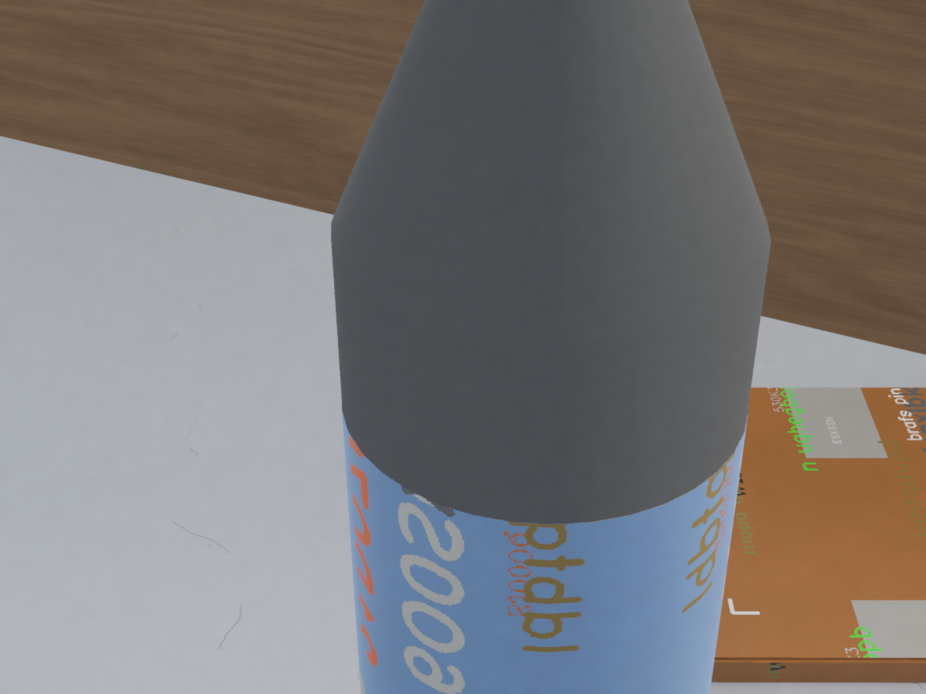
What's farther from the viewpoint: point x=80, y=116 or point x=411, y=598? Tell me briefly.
Of point x=80, y=116 and point x=411, y=598, the camera is farther from point x=80, y=116.
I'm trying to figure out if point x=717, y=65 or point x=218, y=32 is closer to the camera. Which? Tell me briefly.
Of point x=218, y=32 and point x=717, y=65, the one nearer the lens is point x=717, y=65.
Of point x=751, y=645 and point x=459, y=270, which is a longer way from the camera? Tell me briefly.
Depth comparison of point x=751, y=645 and point x=459, y=270: the farther is point x=751, y=645.
